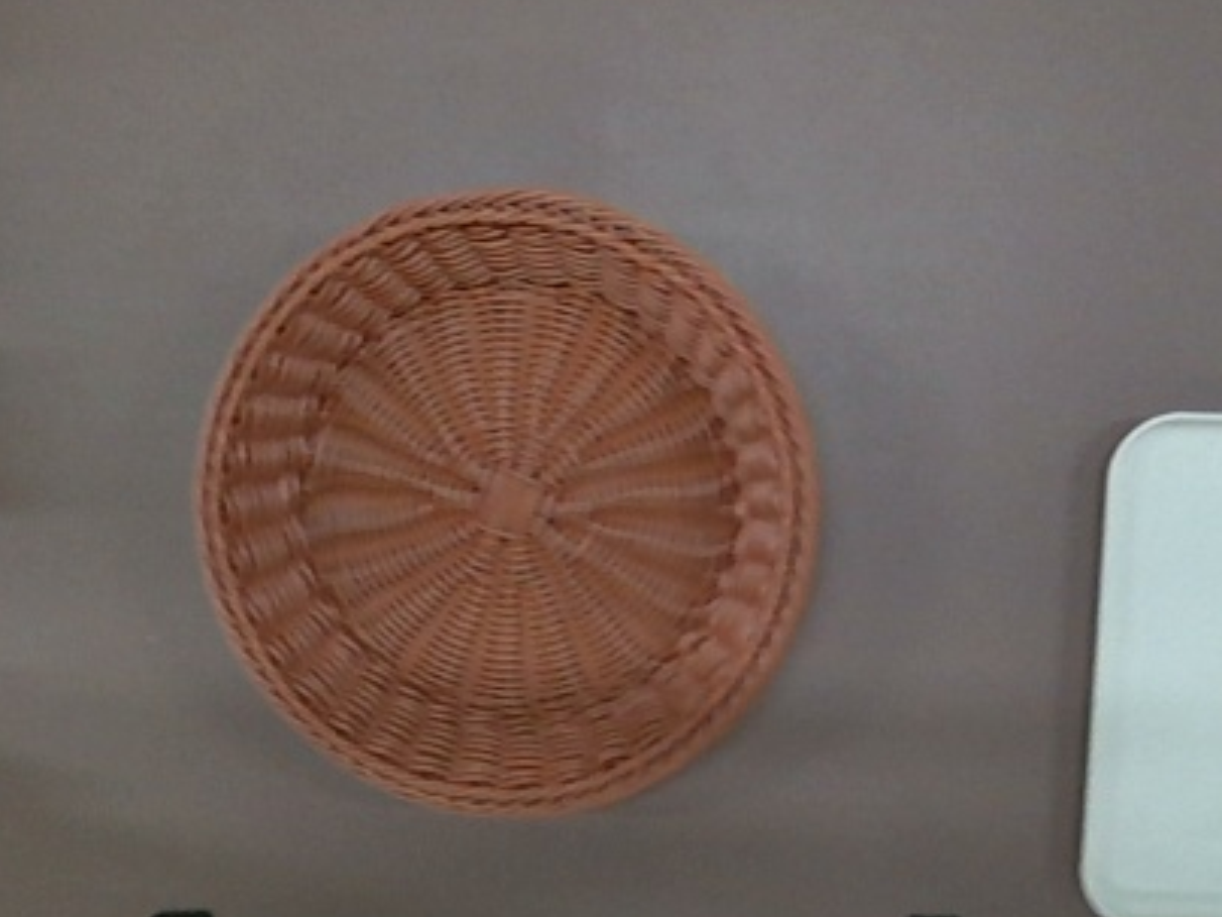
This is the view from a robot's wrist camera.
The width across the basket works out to 11 in.
